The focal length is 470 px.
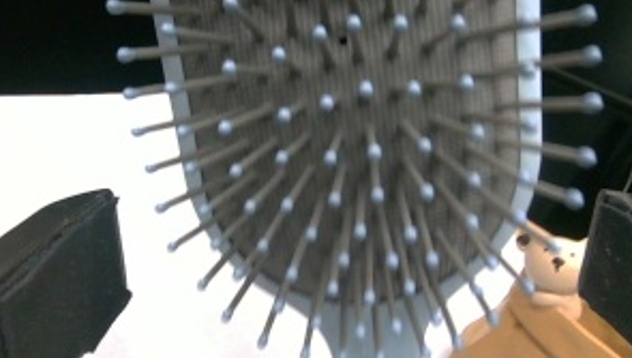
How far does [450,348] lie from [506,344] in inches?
2.38

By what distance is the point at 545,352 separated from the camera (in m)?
0.206

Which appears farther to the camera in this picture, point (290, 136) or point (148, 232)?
point (148, 232)

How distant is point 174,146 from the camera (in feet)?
1.253

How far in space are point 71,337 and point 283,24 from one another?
6.5cm

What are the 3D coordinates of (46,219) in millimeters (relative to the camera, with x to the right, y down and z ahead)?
(-43, 7, 73)

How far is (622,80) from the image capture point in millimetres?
1370

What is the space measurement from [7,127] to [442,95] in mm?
353

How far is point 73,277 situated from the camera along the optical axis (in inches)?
2.81

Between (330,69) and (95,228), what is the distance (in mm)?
50

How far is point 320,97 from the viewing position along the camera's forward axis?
0.293ft

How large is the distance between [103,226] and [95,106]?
0.361 meters

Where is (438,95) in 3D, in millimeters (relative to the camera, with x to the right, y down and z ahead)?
(21, -14, 80)

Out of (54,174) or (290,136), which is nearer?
(290,136)

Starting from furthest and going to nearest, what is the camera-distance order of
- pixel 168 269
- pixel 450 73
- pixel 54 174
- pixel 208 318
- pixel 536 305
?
pixel 54 174
pixel 168 269
pixel 208 318
pixel 536 305
pixel 450 73

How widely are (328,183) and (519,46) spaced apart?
0.133 feet

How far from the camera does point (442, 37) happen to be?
73 millimetres

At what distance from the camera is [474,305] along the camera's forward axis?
12.46 inches

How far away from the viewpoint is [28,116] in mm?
353

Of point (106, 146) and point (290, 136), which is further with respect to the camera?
point (106, 146)

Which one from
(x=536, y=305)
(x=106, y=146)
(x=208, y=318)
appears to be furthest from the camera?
(x=106, y=146)

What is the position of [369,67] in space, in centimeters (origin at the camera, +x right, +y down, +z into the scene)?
(0.9, -2.0, 8.3)

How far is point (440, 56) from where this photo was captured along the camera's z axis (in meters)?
0.076
